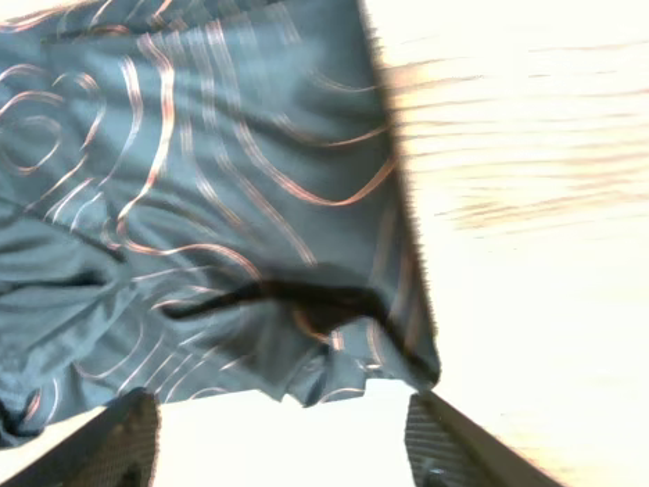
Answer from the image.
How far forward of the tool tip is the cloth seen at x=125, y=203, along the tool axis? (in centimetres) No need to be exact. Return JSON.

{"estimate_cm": 14}

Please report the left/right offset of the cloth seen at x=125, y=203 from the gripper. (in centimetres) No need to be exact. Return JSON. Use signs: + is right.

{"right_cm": -8}

